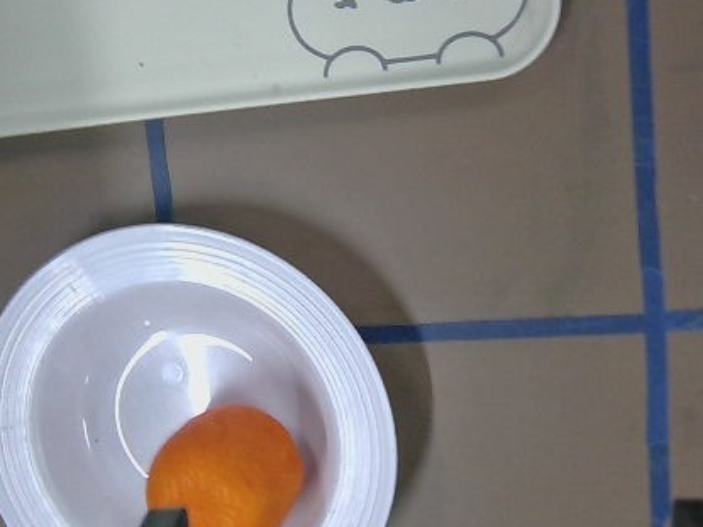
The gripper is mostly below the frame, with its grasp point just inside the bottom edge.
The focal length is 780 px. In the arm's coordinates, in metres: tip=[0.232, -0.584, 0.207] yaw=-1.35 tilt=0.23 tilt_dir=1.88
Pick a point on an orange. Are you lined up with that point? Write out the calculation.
Orange: pixel (231, 465)
Spot straight below the gripper: (498, 309)
Offset right in the picture ≈ -0.115 m
Offset up in the picture ≈ -0.064 m
Picture right, in the arm's axes = (cos(yaw), sin(yaw)) = (cos(-1.35), sin(-1.35)) = (0.219, -0.976)
Picture up, in the arm's axes = (-sin(yaw), cos(yaw)) = (0.976, 0.219)
Move = offset right * picture right + offset up * picture up = -0.115 * (0.219, -0.976) + (-0.064) * (0.976, 0.219) = (-0.088, 0.098) m
Goal = tip + move = (0.232, -0.584) + (-0.088, 0.098) = (0.144, -0.486) m
Length of the move = sqrt((-0.088)^2 + 0.098^2) = 0.132 m
Lined up (within 0.02 m)? 0.132 >= 0.02, so no
